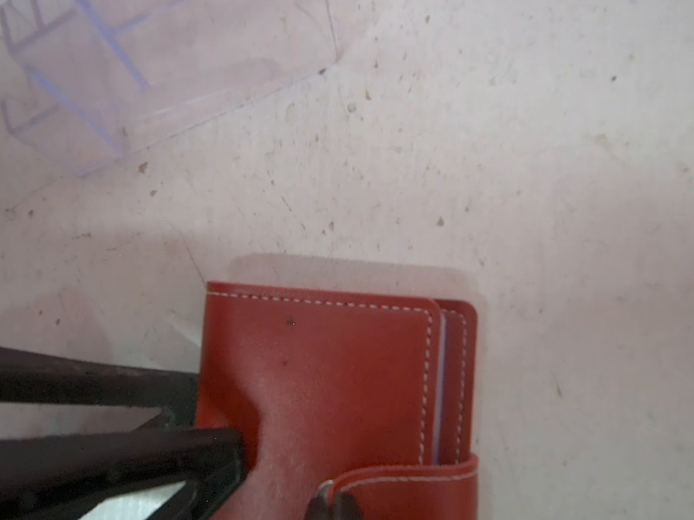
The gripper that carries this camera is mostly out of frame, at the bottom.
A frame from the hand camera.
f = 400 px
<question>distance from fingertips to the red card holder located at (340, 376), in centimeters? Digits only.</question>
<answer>3.2</answer>
